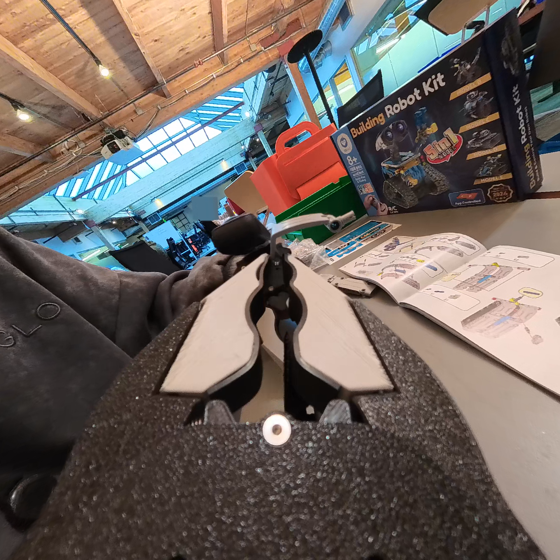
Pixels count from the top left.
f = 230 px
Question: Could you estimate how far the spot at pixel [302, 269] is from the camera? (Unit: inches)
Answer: 4.6 in

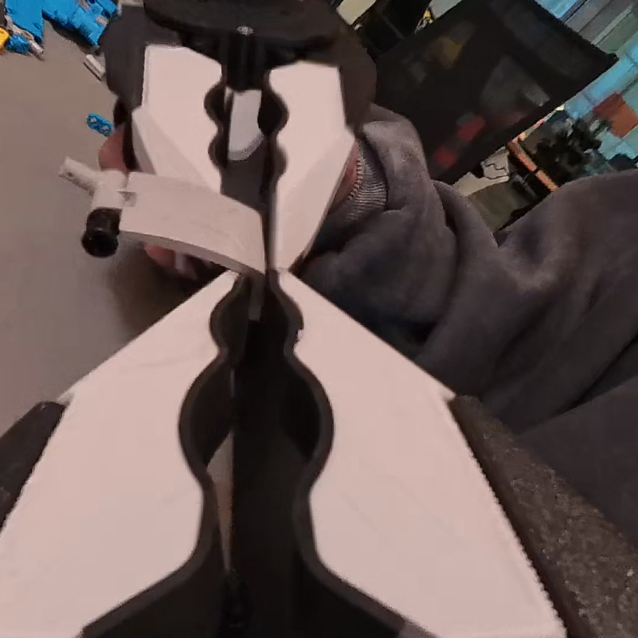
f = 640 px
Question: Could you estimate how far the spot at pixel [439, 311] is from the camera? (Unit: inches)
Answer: 15.6 in

